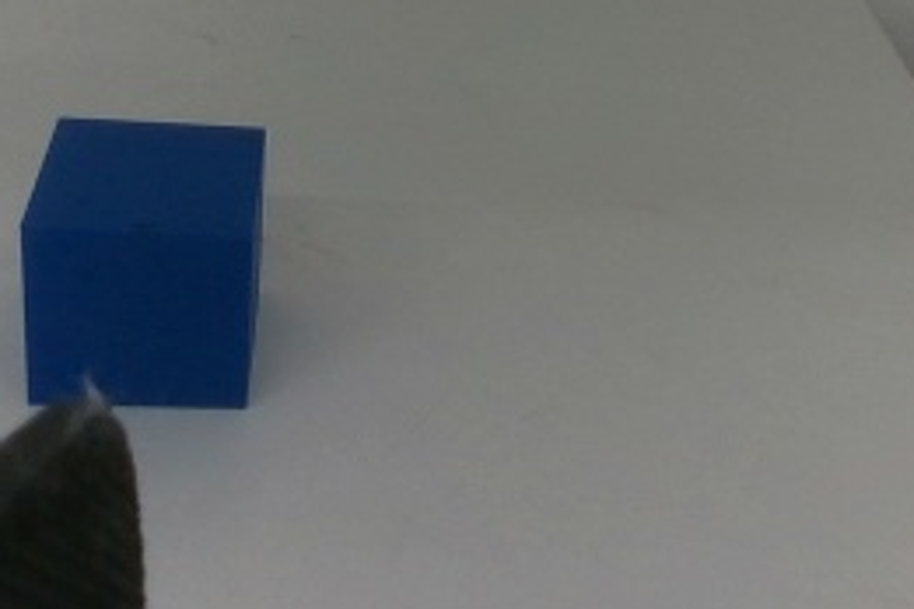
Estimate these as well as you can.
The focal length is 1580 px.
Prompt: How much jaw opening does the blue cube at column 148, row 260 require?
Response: Roughly 5.3 centimetres

